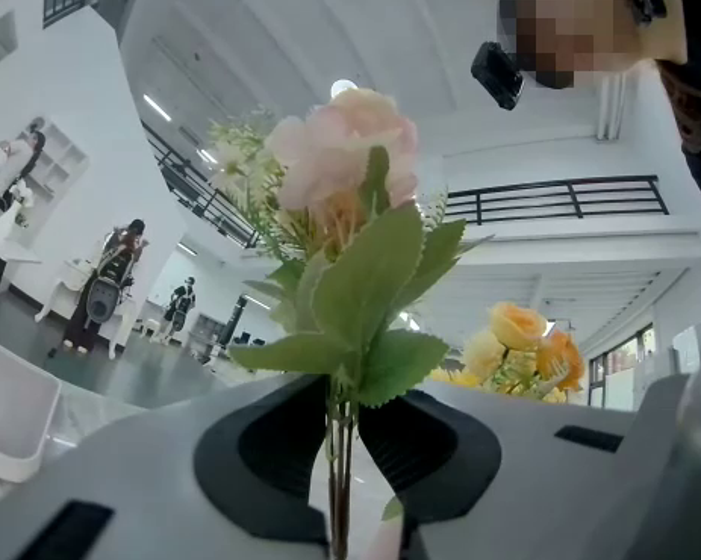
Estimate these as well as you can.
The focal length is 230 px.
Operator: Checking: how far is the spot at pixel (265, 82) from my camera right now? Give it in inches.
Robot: I'd estimate 123.7 in.
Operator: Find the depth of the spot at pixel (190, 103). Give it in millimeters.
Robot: I'd estimate 3268 mm.
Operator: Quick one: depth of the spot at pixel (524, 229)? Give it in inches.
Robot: 86.0 in.
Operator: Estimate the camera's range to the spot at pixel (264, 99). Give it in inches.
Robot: Its depth is about 134.4 in.
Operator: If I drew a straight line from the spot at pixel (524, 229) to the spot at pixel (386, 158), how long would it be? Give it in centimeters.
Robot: Around 289.0 cm.
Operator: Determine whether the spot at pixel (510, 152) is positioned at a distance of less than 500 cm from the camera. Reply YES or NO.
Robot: YES
